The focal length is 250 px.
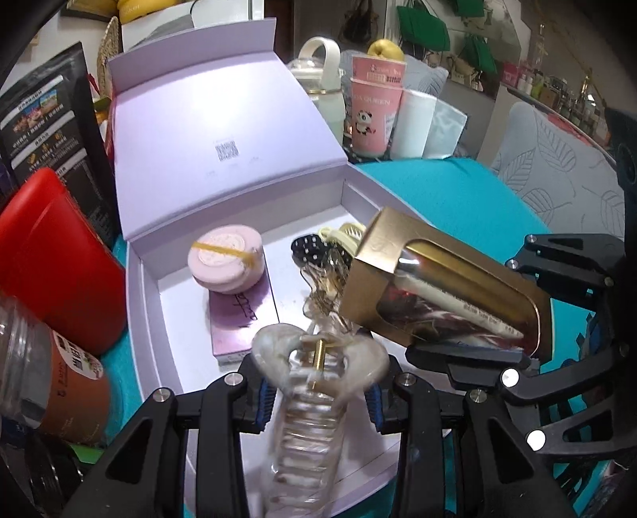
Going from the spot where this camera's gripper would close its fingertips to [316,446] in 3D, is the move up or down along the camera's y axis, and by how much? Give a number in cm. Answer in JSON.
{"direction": "down", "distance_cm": 3.1}

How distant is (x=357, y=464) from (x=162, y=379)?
0.439 feet

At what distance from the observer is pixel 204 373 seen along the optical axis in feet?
0.493

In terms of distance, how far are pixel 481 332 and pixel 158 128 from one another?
0.962 ft

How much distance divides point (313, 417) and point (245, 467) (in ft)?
0.298

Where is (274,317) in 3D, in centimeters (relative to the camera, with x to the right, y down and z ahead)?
(-2.9, 3.3, 16.5)

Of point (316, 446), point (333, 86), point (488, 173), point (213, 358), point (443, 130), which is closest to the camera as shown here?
point (316, 446)

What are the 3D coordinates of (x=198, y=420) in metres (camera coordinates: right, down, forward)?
(-0.040, 0.051, 0.064)

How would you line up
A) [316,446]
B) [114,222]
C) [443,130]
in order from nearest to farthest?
[316,446]
[114,222]
[443,130]

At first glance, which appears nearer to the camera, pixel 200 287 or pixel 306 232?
pixel 200 287

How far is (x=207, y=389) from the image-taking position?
7.1cm

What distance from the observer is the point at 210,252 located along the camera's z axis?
0.501 ft

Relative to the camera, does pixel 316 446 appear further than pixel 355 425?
No

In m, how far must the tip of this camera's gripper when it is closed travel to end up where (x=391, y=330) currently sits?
0.046

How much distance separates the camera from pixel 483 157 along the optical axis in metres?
1.274

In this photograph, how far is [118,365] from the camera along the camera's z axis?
144 millimetres

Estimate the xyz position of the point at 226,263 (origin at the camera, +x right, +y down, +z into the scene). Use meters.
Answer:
(-0.057, -0.004, 0.148)

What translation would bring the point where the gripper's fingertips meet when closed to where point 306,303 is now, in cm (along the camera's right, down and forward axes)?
(-0.8, -0.9, 5.5)

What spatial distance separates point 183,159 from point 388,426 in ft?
0.767

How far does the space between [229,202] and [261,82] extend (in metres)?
0.163

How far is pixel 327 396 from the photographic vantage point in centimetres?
7.8

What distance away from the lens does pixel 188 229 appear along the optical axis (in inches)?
7.25

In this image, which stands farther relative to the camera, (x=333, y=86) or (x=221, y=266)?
(x=333, y=86)

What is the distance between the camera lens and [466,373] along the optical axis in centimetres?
7.7

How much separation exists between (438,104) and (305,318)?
0.389 metres

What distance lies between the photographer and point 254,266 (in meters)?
0.163

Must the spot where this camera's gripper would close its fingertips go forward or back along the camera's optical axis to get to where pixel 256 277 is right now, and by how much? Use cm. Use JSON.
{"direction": "forward", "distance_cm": 4.4}
